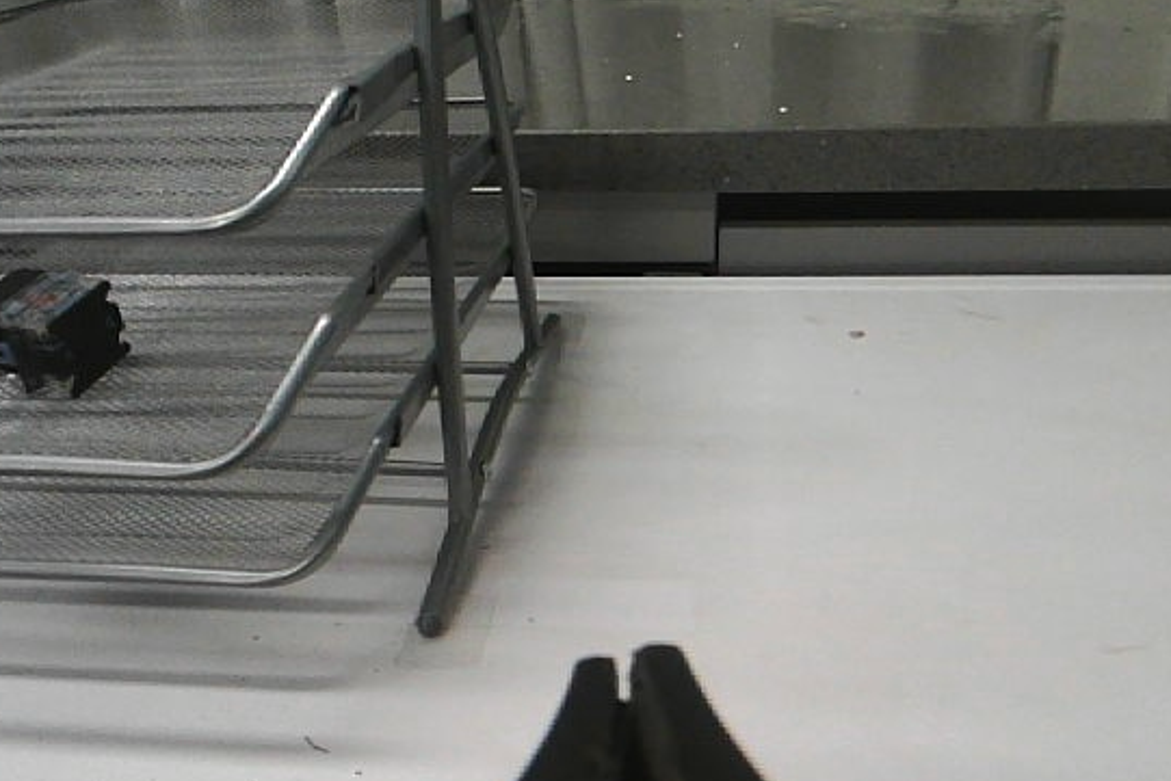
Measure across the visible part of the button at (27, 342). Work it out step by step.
Actual size ≈ 4.0 cm
Endpoints: (24, 388), (34, 270)
Apparent size = sqrt((34 - 24)^2 + (388 - 270)^2) = 118 px
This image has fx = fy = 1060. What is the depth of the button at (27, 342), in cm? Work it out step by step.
Depth = focal length * actual size / apparent size = 1060 * 4.0 / 118 = 35.9 cm
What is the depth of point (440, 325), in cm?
41.2
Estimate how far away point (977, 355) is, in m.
0.567
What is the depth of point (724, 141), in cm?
63.4
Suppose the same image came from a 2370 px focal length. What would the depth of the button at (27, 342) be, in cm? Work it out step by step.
Depth = focal length * actual size / apparent size = 2370 * 4.0 / 118 = 80.3 cm
